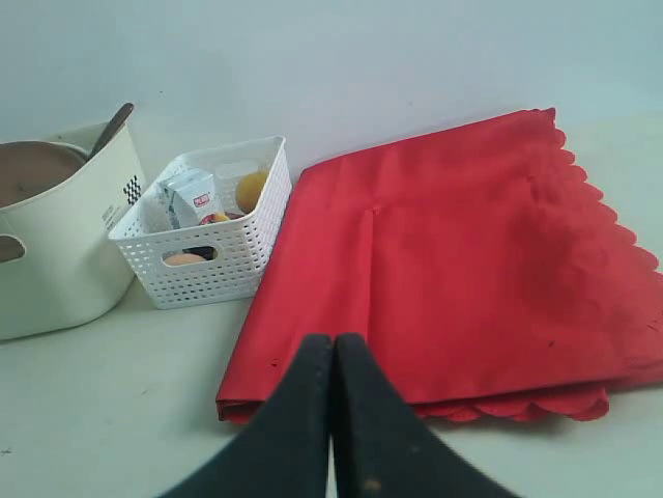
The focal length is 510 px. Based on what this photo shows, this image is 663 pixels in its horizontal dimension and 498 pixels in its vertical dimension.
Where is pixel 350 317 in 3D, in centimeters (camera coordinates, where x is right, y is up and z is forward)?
(1.7, -7.2, 41.3)

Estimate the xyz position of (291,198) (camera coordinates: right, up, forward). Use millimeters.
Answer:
(-45, 35, 599)

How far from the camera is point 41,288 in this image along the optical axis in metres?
0.485

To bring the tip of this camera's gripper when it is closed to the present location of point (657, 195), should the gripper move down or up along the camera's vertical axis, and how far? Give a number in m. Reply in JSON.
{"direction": "up", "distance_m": 0.064}

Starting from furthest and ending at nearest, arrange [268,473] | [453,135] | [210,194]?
[453,135]
[210,194]
[268,473]

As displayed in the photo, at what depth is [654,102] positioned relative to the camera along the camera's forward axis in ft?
2.137

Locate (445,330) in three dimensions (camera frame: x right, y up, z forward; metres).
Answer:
(0.087, -0.076, 0.383)

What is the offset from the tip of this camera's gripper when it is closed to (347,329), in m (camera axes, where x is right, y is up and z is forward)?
(0.015, -0.047, 0.280)

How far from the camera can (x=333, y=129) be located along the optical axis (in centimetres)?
66.2

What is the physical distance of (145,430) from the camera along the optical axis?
371 millimetres

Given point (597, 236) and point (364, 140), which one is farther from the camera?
point (364, 140)

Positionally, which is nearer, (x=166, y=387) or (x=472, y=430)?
(x=472, y=430)

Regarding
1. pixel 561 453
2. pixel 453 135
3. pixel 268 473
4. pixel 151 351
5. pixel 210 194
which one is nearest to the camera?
pixel 268 473

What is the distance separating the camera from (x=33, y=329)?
512 millimetres

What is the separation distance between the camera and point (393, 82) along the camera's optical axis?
63.1 centimetres

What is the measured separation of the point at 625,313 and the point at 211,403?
296 mm

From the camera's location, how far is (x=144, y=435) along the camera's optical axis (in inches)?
14.44

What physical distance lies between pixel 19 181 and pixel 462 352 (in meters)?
0.469

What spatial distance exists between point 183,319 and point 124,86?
12.54 inches

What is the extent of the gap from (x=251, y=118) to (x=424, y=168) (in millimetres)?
229

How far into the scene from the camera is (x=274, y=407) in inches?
3.30

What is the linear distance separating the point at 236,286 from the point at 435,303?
0.191 m

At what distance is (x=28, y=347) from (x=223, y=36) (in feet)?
1.287

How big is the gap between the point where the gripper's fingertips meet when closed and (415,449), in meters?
0.050

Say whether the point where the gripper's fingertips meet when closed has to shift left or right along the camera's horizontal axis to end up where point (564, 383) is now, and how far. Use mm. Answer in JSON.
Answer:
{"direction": "right", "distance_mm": 141}

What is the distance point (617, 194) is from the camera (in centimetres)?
51.1

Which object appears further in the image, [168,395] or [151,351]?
[151,351]
